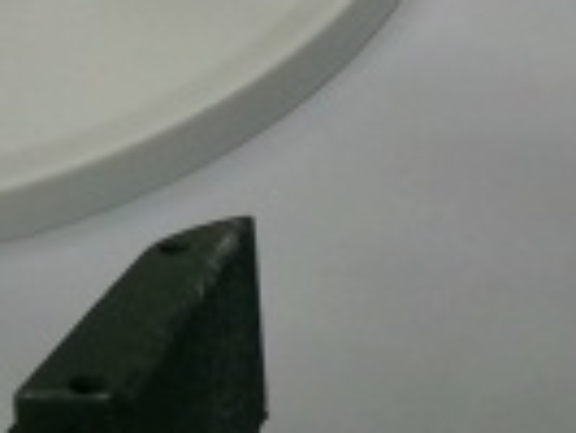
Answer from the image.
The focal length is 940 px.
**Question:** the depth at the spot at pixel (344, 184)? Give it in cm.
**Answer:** 17.6cm

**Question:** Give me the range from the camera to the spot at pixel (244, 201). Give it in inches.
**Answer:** 7.0in

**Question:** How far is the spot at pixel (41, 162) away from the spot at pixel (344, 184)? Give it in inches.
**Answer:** 2.2in

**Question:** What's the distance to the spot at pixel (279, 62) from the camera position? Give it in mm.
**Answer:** 188mm

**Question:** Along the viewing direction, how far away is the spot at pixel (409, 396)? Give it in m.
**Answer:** 0.144m

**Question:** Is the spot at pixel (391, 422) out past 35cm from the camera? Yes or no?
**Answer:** no

